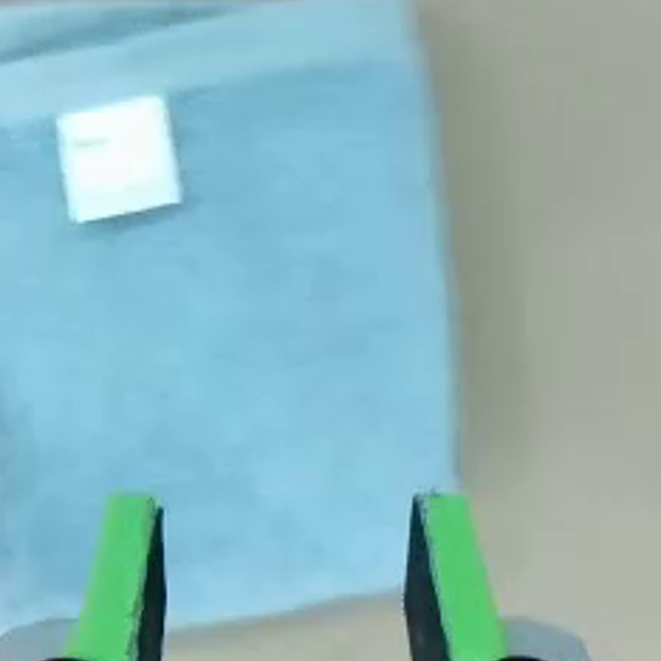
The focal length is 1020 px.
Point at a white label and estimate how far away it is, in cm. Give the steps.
Position in the image: (122, 162)
Endpoints: (60, 169), (174, 149)
Size in pixels = sqrt((174 - 60)^2 + (169 - 149)^2) = 116 px
True size ≈ 3.5 cm
Depth = focal length * true size / size in pixels = 1020 * 3.5 / 116 = 30.8 cm
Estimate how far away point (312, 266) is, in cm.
30.9
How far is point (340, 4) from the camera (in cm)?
29.1
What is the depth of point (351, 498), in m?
0.310
